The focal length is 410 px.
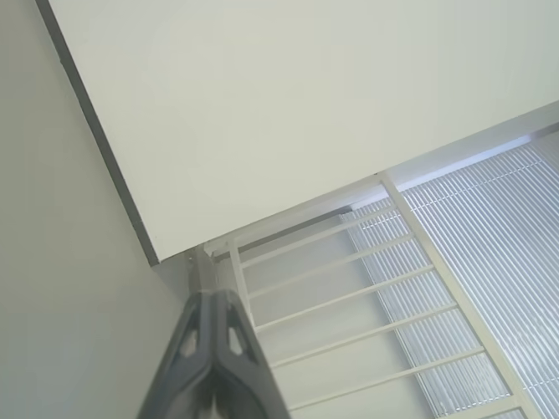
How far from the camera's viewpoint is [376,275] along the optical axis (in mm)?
1529

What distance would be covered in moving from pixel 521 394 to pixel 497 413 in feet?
0.273

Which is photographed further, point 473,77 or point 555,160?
point 555,160

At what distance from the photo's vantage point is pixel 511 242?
1498mm

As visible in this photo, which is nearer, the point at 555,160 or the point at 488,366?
the point at 488,366

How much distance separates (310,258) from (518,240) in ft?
2.324

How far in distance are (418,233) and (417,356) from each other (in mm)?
432

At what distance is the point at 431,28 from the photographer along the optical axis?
1.161 meters

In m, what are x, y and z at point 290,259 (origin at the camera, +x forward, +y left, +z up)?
(1.657, -0.041, -0.207)

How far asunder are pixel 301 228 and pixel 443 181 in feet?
1.880

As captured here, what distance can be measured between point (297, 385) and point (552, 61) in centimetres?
122.5

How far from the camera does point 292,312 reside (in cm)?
153.4

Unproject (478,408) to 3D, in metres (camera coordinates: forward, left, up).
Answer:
(1.198, -0.559, -0.566)

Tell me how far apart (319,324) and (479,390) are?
0.512m

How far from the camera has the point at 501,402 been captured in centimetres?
117.5

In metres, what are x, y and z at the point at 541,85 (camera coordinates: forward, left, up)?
(1.251, -0.730, 0.346)

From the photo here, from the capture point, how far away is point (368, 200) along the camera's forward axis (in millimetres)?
1716

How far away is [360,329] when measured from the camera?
1433 millimetres

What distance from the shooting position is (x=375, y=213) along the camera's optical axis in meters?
1.622

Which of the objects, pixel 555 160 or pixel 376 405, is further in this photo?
pixel 555 160

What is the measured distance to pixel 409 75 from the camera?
1214 mm
